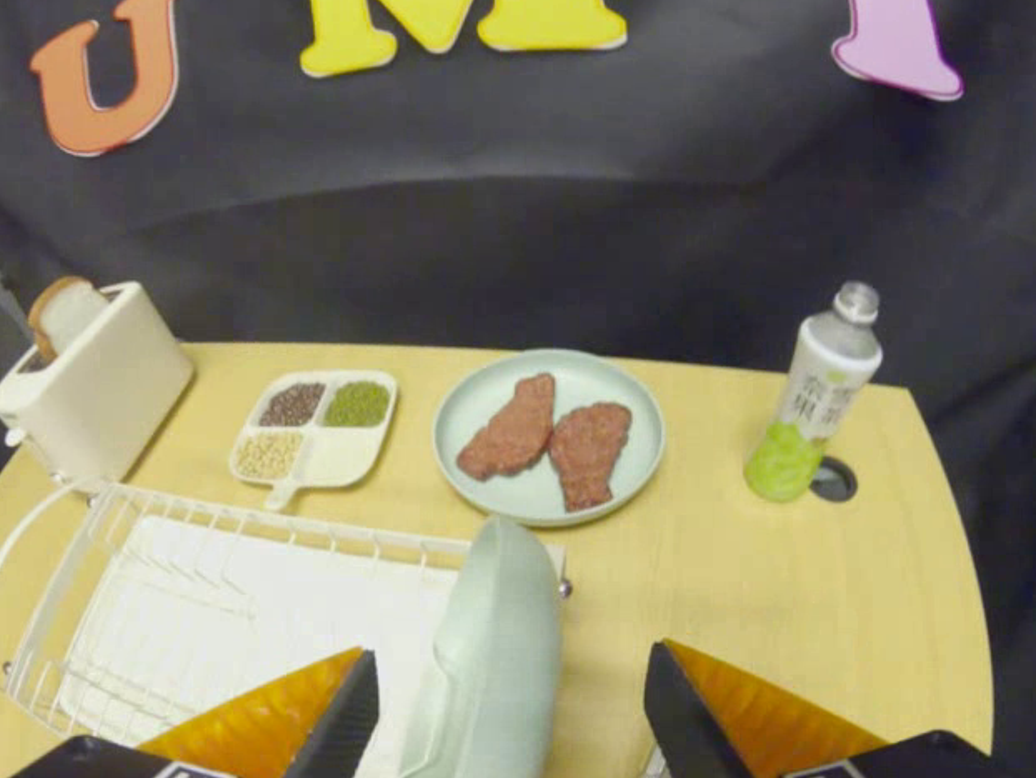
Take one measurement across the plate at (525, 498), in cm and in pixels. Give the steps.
Real span ≈ 21.1 cm
Edges: (433, 438), (663, 438)
Span in pixels = 663 − 433 = 230 px
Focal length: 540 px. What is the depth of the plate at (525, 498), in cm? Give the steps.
Depth = focal length × real span / span in pixels = 540 × 21.1 / 230 = 49.5 cm
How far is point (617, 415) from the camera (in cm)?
50.1
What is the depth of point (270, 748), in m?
0.085
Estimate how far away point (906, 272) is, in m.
0.506
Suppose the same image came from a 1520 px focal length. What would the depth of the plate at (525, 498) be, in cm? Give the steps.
Depth = focal length × real span / span in pixels = 1520 × 21.1 / 230 = 139.4 cm
